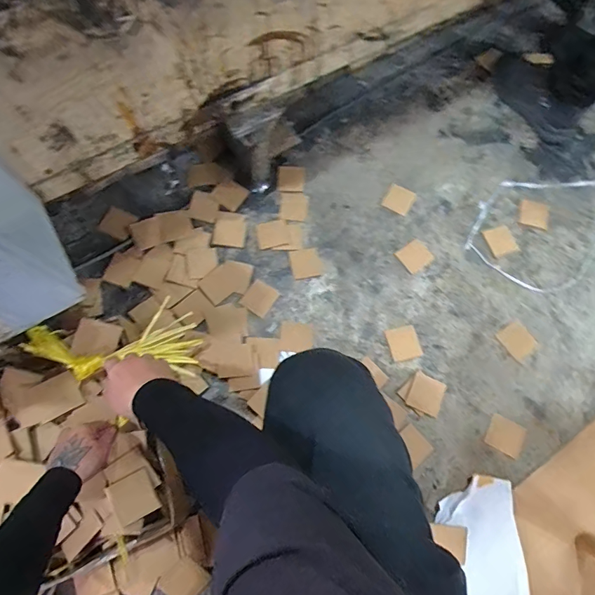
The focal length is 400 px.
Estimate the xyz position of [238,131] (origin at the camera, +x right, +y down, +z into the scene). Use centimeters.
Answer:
(-11.0, -30.8, 73.4)

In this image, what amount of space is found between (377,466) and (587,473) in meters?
0.648

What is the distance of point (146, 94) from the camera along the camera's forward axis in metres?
0.599

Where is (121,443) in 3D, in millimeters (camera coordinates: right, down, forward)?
(-282, 234, 635)

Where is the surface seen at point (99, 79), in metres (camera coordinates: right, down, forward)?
(-0.271, -0.299, 0.544)

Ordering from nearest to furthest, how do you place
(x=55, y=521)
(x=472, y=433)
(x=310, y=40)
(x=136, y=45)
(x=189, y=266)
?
1. (x=55, y=521)
2. (x=136, y=45)
3. (x=310, y=40)
4. (x=472, y=433)
5. (x=189, y=266)

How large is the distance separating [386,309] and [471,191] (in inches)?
15.00

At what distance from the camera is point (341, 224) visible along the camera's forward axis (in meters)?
0.918

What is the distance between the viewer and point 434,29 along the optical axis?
34.75 inches

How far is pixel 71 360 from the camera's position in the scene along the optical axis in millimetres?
675

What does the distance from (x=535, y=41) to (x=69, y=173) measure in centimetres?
119.1

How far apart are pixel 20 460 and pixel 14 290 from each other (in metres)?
0.303

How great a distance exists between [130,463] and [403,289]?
24.52 inches

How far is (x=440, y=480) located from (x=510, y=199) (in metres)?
0.663

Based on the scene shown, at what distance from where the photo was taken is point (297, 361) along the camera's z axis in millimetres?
464

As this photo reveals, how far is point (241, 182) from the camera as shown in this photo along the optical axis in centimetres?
93.0

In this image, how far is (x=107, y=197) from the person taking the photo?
902mm

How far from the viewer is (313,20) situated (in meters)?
0.666

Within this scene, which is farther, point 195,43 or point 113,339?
point 113,339

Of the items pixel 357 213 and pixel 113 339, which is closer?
pixel 113 339

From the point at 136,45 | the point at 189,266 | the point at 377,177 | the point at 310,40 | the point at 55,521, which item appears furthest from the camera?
the point at 377,177

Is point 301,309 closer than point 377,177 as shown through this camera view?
Yes

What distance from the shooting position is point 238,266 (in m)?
0.882
